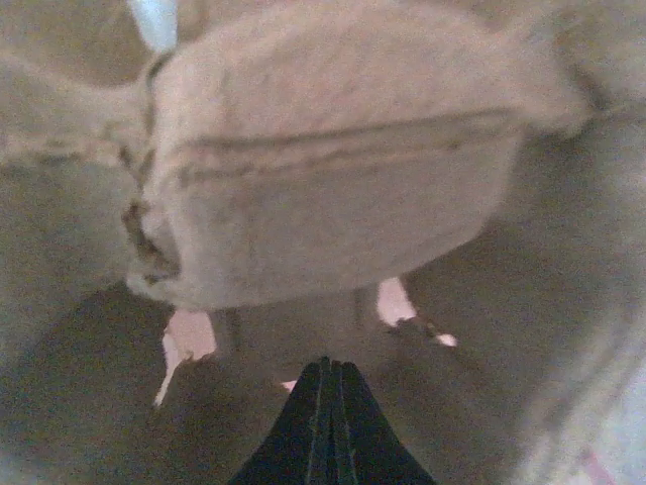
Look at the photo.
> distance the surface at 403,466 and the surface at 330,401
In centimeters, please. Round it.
around 2 centimeters
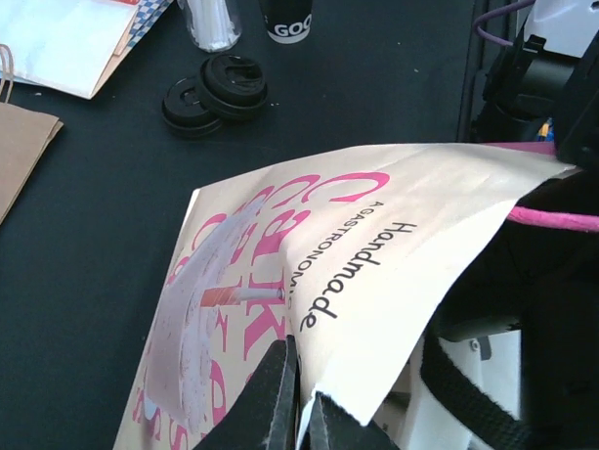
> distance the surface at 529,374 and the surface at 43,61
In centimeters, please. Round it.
around 64 centimeters
